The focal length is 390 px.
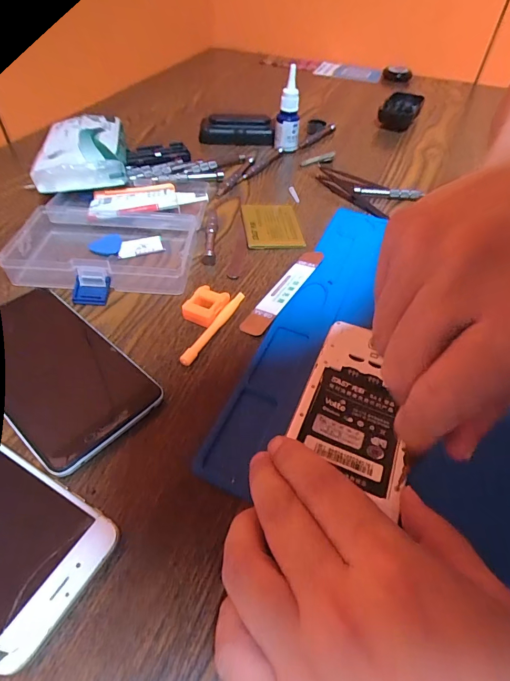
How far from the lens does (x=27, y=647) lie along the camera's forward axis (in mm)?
159

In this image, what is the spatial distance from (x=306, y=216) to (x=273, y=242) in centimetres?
6.7

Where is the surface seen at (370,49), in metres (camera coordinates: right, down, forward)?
(0.212, -0.534, 0.716)

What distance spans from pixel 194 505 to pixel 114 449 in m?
0.059

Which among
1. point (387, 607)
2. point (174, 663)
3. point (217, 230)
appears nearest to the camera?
point (387, 607)

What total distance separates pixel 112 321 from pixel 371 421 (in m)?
0.200

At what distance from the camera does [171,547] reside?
19.3 cm

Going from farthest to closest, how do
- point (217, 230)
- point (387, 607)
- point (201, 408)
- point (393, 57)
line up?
1. point (393, 57)
2. point (217, 230)
3. point (201, 408)
4. point (387, 607)

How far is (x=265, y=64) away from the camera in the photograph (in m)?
0.834

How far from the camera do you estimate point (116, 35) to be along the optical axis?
2.642 feet

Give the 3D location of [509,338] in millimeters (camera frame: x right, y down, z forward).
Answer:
(80, -1, 123)

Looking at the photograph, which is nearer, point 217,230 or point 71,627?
point 71,627

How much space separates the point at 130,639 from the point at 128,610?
0.011m

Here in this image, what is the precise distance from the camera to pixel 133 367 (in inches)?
10.17

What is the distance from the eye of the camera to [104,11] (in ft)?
2.326

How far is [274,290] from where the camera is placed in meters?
0.326

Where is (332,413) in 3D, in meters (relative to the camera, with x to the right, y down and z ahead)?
(0.048, 0.046, 0.242)

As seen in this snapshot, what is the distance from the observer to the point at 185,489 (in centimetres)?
21.3

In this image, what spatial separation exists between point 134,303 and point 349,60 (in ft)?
2.587

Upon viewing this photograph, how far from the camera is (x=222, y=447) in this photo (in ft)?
0.755

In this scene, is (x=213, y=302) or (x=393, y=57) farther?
(x=393, y=57)

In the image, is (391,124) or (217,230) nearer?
(217,230)

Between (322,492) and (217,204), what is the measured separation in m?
0.342
